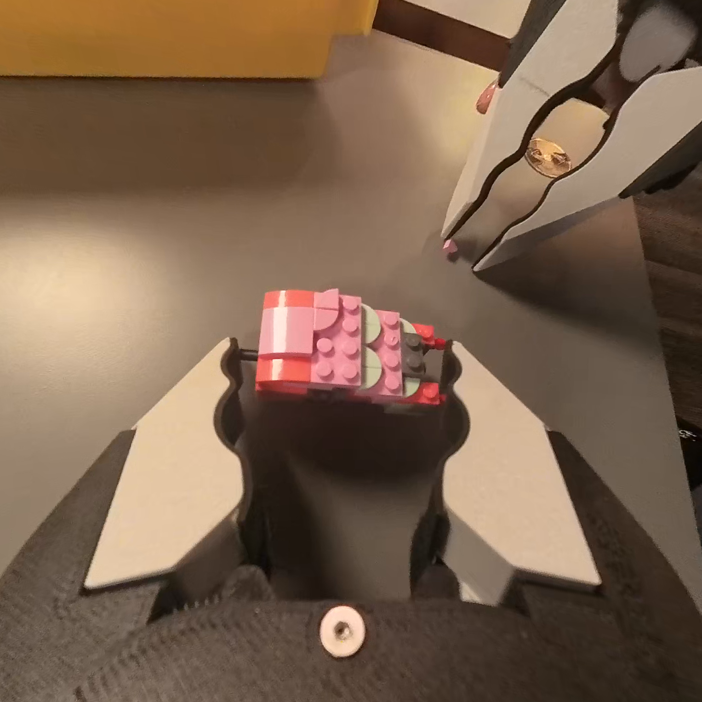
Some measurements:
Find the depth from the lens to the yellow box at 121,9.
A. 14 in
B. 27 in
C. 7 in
C
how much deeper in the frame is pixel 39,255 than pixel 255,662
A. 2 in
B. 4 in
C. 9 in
B
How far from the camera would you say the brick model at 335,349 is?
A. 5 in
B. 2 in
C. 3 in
A
